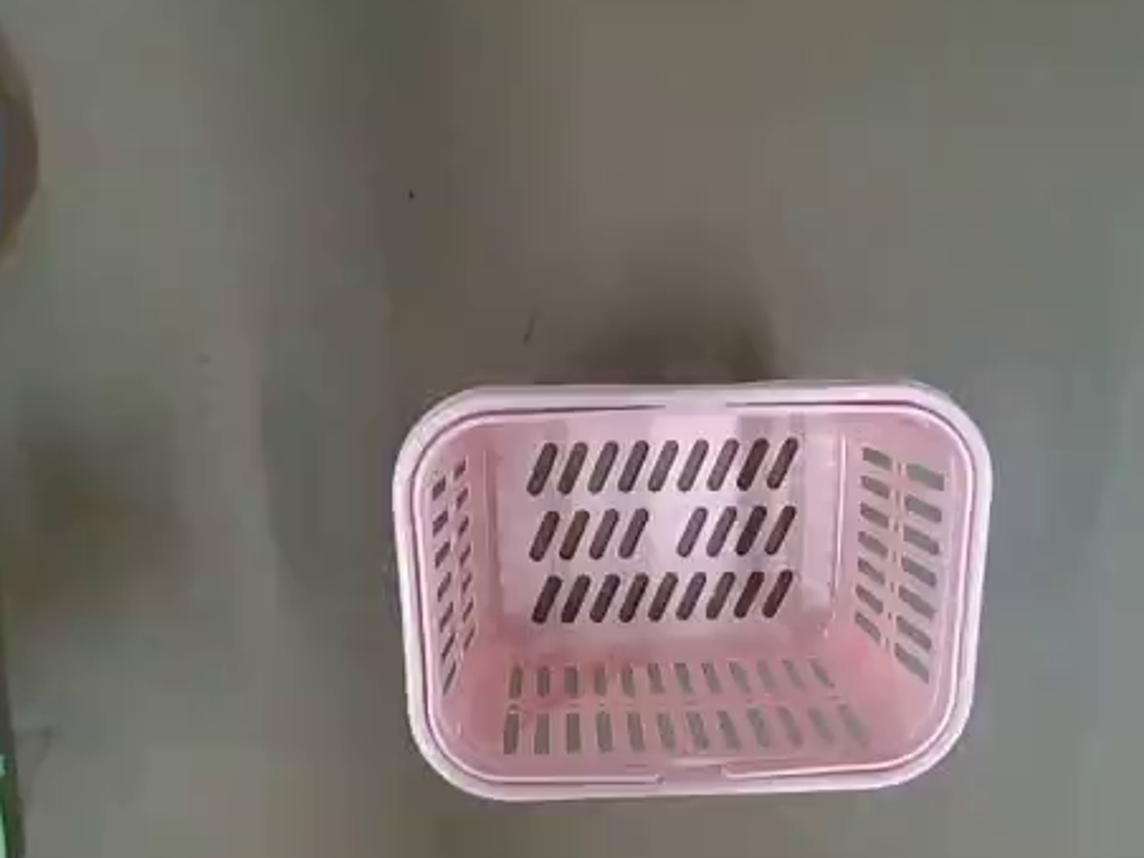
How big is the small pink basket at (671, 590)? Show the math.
Real span ≈ 27.4 cm
Opposite edges: (404, 595), (981, 588)
Apparent span = √((981 - 404)² + (595 - 588)²) = 577 px
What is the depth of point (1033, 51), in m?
0.537
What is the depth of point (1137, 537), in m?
0.612
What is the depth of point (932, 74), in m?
0.540
